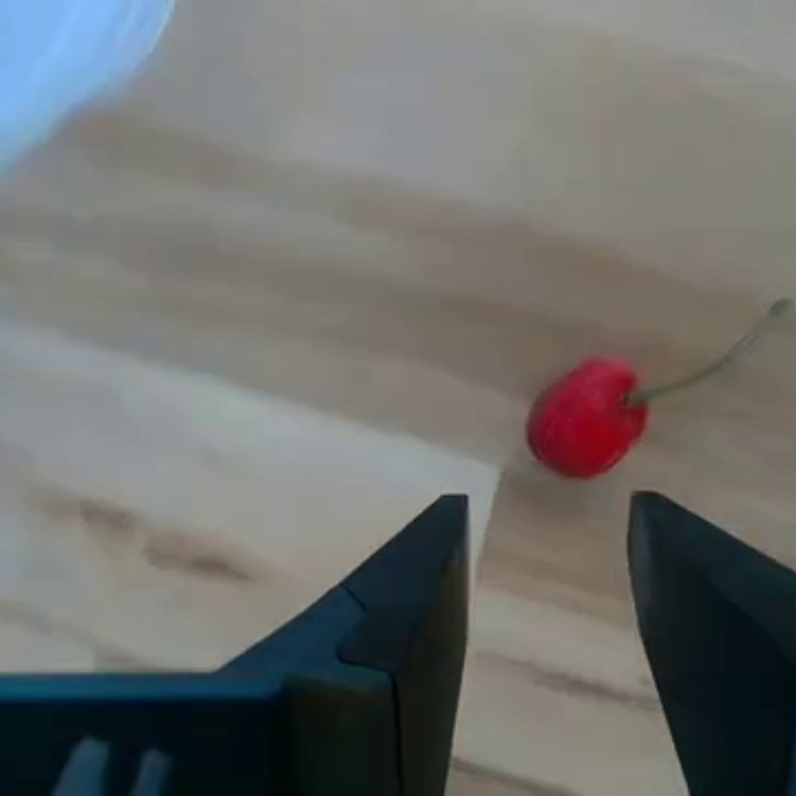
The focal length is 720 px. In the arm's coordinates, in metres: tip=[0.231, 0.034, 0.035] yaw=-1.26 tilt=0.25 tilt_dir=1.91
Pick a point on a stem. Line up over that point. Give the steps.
Stem: at (719, 363)
Spot straight below the gripper: (586, 423)
Gap right in the picture ≈ 0.025 m
Gap up in the picture ≈ 0.013 m
Picture right, in the arm's axes = (cos(yaw), sin(yaw)) = (cos(-1.26), sin(-1.26)) = (0.306, -0.952)
Picture up, in the arm's axes = (-sin(yaw), cos(yaw)) = (0.952, 0.306)
Move = gap right × picture right + gap up × picture up = 0.025 × (0.306, -0.952) + 0.013 × (0.952, 0.306) = (0.020, -0.020) m
Goal = tip + move = (0.231, 0.034) + (0.020, -0.020) = (0.251, 0.014) m
Distance to move = √(0.020² + (-0.020)²) = 0.028 m
Lined up before moving (within 0.02 m)? 0.028 ≥ 0.02, so no
